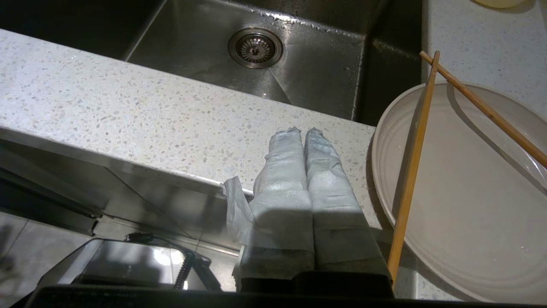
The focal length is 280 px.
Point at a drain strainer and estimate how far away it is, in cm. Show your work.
Location: (255, 47)
Opposite edges: (228, 47), (282, 47)
Apparent span = 282 - 228 = 54 px
Actual span ≈ 11.5 cm
Depth = focal length * actual span / apparent span = 280 * 11.5 / 54 = 59.6 cm
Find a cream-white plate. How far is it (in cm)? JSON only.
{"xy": [475, 238], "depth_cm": 21.9}
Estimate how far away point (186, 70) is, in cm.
55.2
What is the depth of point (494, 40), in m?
0.332
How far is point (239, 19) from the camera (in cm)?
62.5
